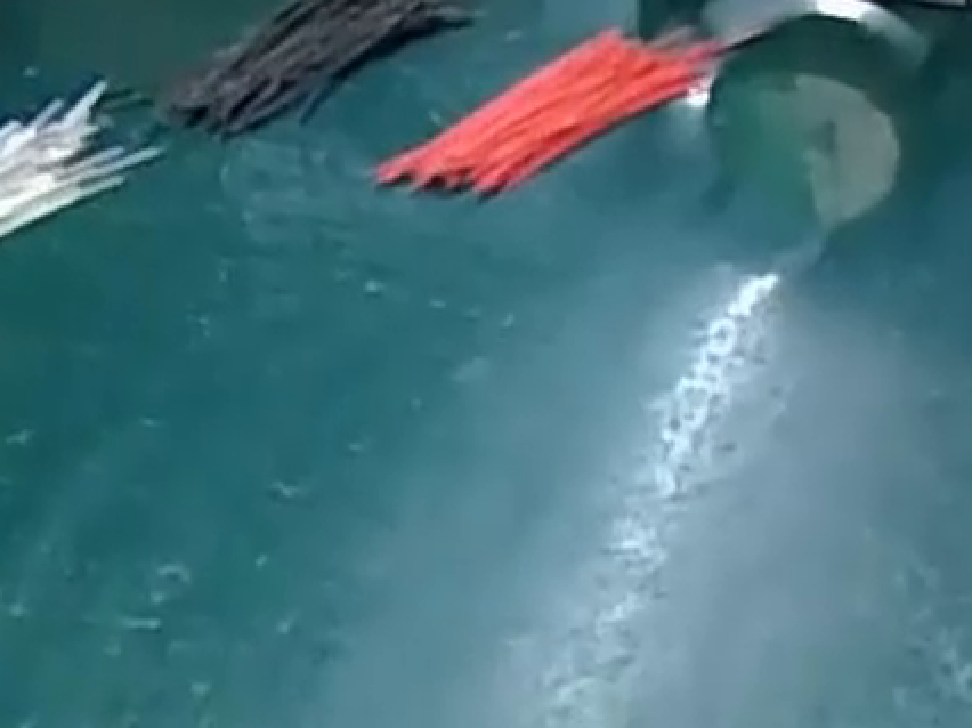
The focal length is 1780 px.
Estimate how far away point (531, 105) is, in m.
0.52
